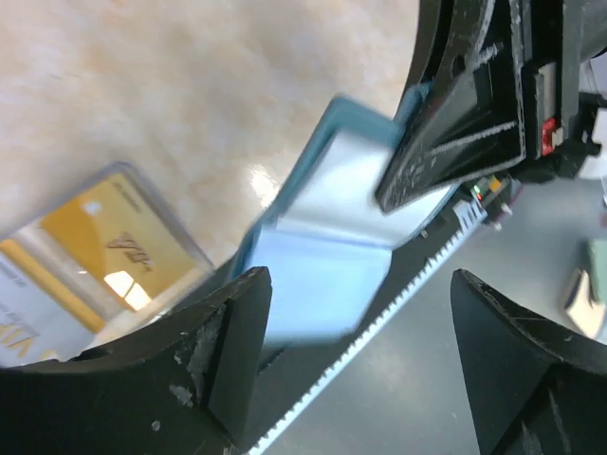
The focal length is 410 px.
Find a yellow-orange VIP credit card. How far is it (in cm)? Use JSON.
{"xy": [106, 225], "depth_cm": 27.7}
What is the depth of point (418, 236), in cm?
47.0
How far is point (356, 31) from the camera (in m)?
0.41
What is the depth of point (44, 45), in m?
0.27
